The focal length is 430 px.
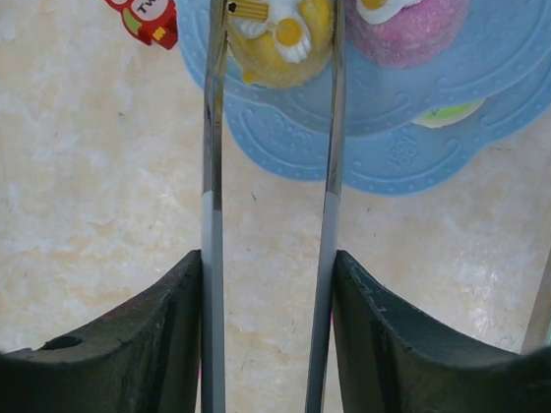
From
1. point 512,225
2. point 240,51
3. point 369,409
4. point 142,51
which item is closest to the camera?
point 369,409

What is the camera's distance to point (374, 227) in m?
0.294

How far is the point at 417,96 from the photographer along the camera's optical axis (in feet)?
0.609

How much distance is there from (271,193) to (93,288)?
170 millimetres

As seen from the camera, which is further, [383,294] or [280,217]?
[280,217]

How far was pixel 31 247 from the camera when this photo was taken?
366 mm

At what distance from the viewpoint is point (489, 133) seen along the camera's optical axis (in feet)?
0.847

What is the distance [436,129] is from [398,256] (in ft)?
0.290

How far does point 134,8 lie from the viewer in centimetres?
31.4

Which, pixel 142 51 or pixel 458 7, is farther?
pixel 142 51

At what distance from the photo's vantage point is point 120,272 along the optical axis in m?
0.345

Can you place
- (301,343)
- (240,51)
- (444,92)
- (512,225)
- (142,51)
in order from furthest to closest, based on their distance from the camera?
(142,51)
(301,343)
(512,225)
(444,92)
(240,51)

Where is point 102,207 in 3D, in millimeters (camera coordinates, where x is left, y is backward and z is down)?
(140, -347, 1)

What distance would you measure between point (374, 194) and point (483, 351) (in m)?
0.208

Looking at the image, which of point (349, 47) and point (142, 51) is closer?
point (349, 47)

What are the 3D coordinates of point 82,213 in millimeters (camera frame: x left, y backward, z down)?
(159, -352, 6)

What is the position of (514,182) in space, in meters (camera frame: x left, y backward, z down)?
(-0.155, -0.271, -0.016)

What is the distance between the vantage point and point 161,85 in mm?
330

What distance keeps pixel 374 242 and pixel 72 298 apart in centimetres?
25.2

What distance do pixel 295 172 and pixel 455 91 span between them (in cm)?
13.1

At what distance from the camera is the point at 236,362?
0.323 m

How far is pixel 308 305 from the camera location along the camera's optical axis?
308mm

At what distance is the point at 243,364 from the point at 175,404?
0.772 ft
